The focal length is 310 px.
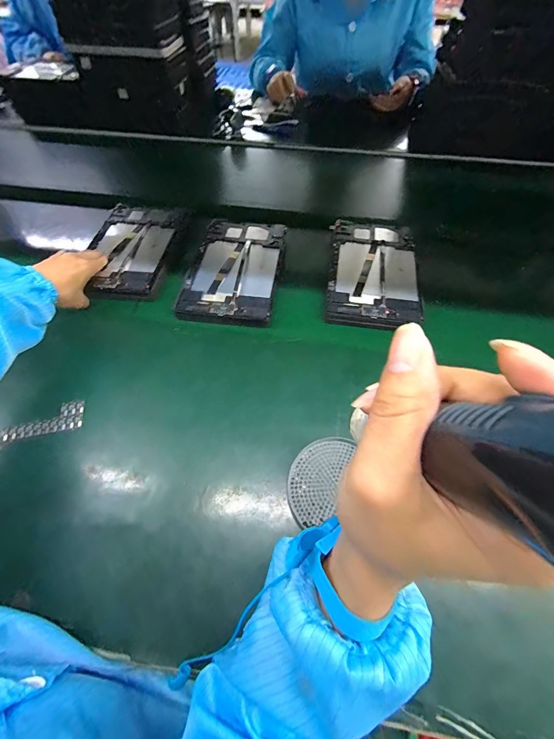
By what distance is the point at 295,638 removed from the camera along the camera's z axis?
0.160m

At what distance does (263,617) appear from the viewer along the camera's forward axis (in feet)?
0.710

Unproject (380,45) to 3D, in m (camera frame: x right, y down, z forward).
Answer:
(0.282, -0.884, 0.846)

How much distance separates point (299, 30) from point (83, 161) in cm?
69.9

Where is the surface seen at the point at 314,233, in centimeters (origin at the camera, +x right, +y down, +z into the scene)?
(7.2, -26.4, 60.2)

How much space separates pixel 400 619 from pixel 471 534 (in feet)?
0.359

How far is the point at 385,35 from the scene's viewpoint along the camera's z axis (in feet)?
2.719

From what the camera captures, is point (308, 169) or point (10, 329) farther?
point (308, 169)

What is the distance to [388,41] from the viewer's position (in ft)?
2.748

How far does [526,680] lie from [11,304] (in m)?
0.658

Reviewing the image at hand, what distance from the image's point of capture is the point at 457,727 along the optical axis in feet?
0.846

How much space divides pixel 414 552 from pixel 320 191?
0.932m

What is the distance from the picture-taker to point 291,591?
0.581 ft

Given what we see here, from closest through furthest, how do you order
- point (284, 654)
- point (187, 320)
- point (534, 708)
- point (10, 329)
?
point (284, 654), point (534, 708), point (10, 329), point (187, 320)

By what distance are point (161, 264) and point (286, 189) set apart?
1.638ft

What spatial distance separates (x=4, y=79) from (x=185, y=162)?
47.3 cm

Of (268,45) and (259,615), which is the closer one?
(259,615)

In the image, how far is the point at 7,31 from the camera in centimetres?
97.4

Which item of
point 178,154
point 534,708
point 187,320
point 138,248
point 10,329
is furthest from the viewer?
point 178,154

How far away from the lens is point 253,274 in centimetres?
52.0

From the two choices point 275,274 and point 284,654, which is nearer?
point 284,654

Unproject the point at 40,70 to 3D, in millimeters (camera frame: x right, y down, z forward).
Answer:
(-590, -745, 772)

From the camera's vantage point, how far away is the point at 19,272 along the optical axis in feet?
1.312
